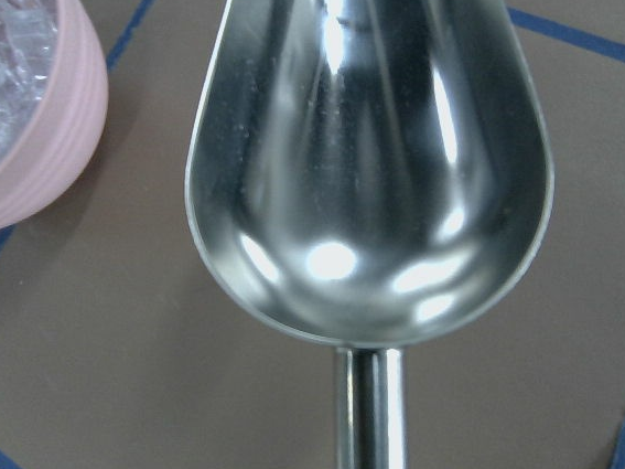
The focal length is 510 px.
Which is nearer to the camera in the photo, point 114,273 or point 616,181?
point 616,181

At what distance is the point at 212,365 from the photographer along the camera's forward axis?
0.315 metres

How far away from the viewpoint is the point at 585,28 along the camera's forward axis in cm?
30.7

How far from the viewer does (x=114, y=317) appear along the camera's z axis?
33.4 centimetres

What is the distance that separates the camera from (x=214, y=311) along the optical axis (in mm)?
321

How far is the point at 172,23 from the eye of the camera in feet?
1.206

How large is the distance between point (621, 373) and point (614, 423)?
0.026 meters

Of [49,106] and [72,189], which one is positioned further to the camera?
[72,189]

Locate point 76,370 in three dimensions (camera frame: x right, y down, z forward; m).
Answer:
(-0.152, 0.087, 0.332)

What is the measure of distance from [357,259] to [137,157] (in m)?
0.275

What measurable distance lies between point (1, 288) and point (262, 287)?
31.4 cm

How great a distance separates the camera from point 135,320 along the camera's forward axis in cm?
33.0

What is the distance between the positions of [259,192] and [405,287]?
4.2 cm

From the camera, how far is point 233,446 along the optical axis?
0.303 m

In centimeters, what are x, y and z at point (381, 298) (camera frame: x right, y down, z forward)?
(1.5, 1.4, 11.0)

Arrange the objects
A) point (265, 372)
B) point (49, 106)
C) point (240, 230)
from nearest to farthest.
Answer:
1. point (240, 230)
2. point (49, 106)
3. point (265, 372)

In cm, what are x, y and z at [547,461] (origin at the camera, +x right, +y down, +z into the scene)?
(12.5, 12.1, 26.8)

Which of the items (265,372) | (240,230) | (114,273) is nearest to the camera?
(240,230)

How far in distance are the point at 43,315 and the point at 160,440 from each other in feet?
0.384

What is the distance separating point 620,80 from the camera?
297 millimetres

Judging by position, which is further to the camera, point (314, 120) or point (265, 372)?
point (265, 372)

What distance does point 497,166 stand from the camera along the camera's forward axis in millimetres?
118

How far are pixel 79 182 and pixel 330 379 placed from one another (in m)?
0.218
